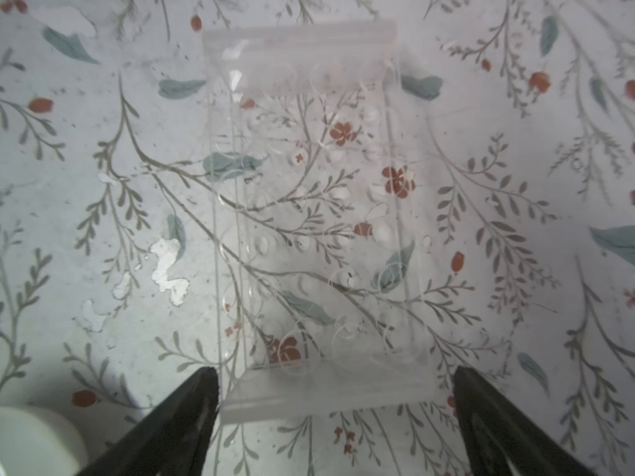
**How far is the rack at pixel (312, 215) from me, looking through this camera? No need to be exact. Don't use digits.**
one hundred thirty-two millimetres

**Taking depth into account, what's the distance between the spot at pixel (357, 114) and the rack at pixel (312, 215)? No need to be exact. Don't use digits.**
fifty-four millimetres

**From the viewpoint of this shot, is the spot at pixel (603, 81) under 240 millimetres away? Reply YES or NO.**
YES

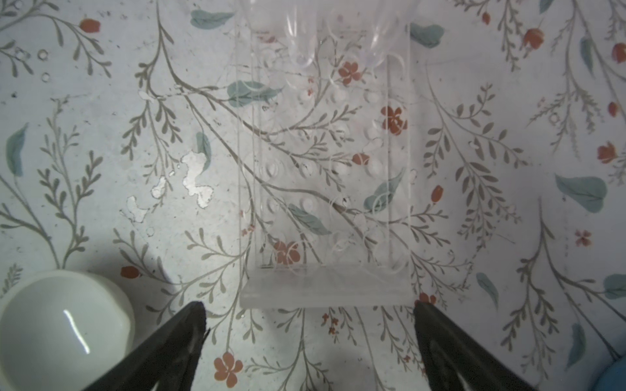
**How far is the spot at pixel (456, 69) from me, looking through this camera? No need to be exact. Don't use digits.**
one hundred twenty-eight millimetres

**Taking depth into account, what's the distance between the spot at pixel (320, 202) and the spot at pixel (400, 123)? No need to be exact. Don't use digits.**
sixty-four millimetres

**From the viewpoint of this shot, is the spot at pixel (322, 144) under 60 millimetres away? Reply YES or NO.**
NO

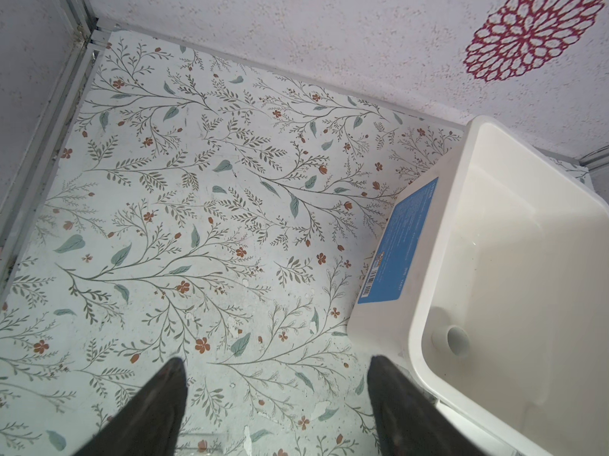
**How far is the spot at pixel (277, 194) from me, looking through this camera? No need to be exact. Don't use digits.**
four hundred eighteen millimetres

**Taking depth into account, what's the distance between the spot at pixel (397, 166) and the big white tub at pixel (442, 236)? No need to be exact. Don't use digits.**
two hundred seventy-six millimetres

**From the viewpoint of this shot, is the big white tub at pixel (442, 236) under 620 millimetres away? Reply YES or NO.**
YES

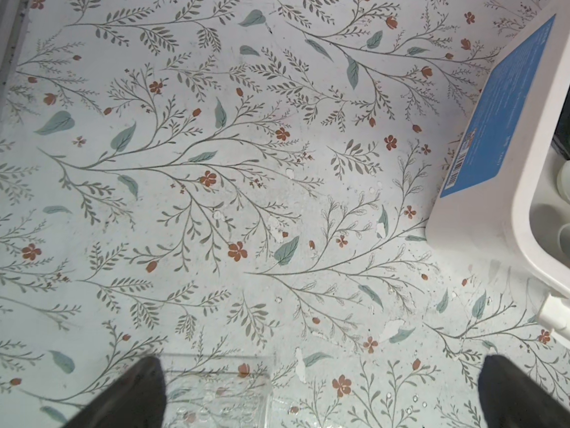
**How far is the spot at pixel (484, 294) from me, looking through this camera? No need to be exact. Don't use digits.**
three hundred sixty-nine millimetres

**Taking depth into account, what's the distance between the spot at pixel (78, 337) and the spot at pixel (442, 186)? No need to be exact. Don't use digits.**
three hundred eighty-six millimetres

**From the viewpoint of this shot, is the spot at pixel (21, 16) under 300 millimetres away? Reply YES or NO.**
NO

